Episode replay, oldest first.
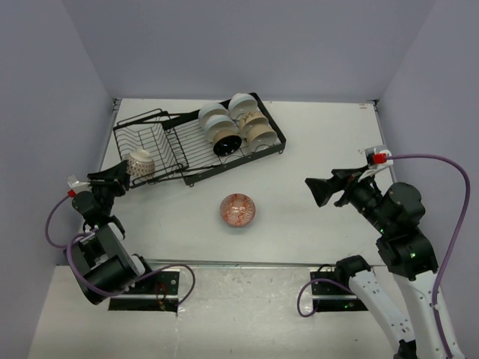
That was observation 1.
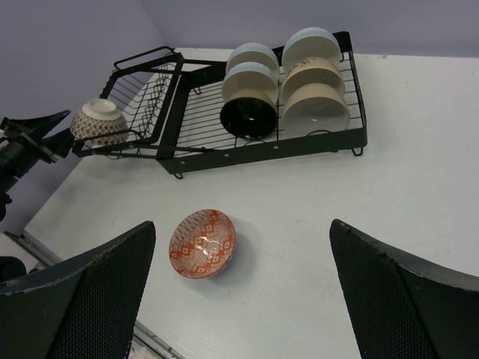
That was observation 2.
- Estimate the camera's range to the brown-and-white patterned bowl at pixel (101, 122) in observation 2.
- The camera is 579 millimeters from the brown-and-white patterned bowl at pixel (101, 122) in observation 2.
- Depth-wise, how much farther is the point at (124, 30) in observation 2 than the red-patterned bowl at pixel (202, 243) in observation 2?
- 344 millimeters behind.
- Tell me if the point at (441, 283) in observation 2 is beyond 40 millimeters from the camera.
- yes
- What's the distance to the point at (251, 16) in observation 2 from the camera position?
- 745 millimeters.
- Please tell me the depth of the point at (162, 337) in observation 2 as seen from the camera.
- 465 millimeters.
